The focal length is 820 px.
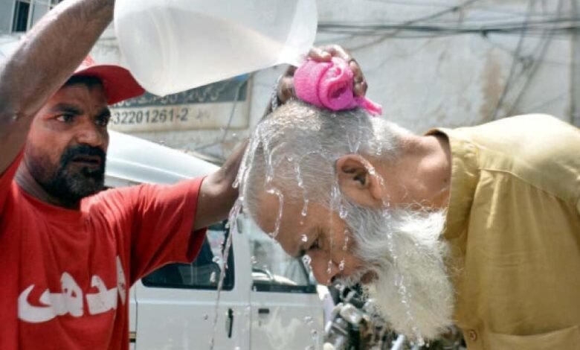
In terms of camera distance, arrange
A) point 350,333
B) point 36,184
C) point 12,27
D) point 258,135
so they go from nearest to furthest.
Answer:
1. point 258,135
2. point 36,184
3. point 350,333
4. point 12,27

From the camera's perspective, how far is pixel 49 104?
2.58 meters

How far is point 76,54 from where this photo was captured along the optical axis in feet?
6.91

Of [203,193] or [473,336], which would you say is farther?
[203,193]

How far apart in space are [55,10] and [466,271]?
1229mm

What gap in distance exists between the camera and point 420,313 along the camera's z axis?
6.99ft

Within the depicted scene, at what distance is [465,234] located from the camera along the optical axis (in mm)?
1934

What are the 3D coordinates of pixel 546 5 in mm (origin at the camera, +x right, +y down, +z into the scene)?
(3095, -2044, 9898)

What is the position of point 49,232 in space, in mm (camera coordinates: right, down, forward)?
(-701, 168, 2387)

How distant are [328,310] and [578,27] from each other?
487 centimetres

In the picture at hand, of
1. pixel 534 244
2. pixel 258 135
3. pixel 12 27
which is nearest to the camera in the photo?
pixel 534 244

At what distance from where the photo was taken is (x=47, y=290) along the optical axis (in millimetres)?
2270

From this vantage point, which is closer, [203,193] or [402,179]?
[402,179]

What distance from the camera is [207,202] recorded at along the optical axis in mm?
2799

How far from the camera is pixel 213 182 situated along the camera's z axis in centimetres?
283

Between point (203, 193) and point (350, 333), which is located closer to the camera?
point (203, 193)

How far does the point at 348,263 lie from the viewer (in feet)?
6.96

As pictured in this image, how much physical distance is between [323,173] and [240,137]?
31.4ft

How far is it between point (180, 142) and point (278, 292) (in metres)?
6.44

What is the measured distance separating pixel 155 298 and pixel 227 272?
81 centimetres

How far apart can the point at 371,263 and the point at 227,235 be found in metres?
3.43

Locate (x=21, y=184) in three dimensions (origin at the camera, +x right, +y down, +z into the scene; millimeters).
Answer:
(-833, 29, 2539)

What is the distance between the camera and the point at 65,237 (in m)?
2.42
